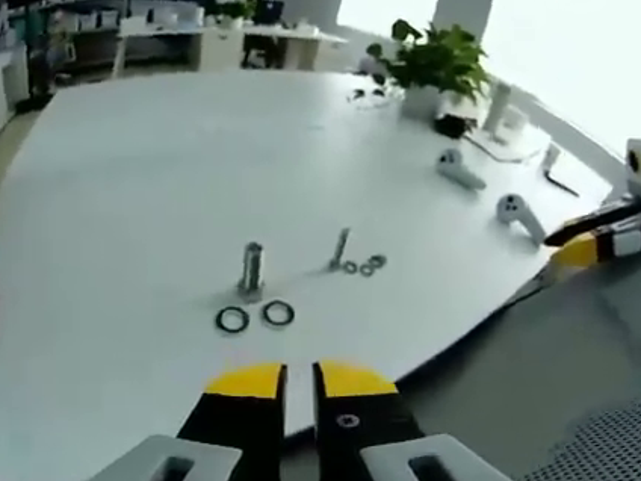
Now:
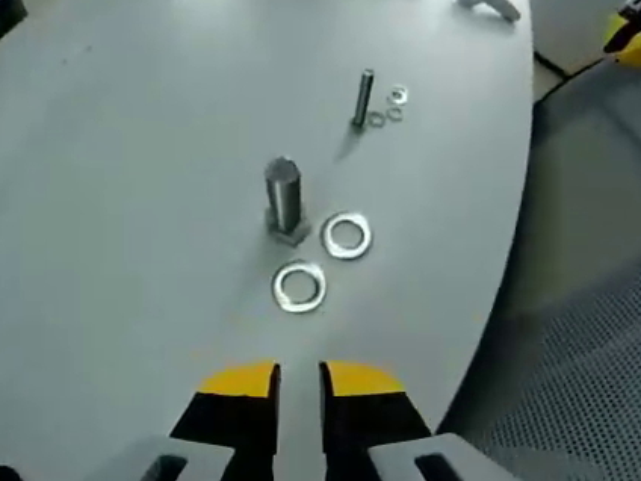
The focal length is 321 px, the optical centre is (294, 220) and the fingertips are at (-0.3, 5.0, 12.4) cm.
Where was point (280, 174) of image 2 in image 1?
[251, 247]
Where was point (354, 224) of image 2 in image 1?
[289, 309]
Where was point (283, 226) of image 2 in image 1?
[246, 287]
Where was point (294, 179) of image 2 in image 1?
[257, 254]
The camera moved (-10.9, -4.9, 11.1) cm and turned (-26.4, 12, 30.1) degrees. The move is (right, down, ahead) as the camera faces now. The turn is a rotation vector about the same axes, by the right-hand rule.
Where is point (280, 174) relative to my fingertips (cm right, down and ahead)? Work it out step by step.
Match in image 1: (251, 247)
Lens distortion: small
Corrected for the turn = (251, 247) rotated by (26.4, -12, -30.1) degrees = (158, 137)
Shift in x = 158 - 280 = -122 px
Pixels from centre = 158 - 294 = -136 px
Depth = (focal length × move right - pixels from centre × move ahead) / shift = (321 × (-10.9) - (-136) × 11.1) / (-122) = (-3498.9 - (-1509.6)) / (-122) = -1989.3 / (-122) = 16.3 cm
Right of the camera = (x - centre x) × depth / focal length = (280 - 294) × 16.3 / 321 = -0.7 cm
Down from the camera = (y - centre y) × depth / focal length = (174 - 220) × 16.3 / 321 = -2.3 cm
Offset = (right, down, depth) - fingertips = (-0.7, -2.3, 16.3) - (-0.3, 5.0, 12.4) = (-0.4, -7.3, 3.9) cm
Between the fingers? no
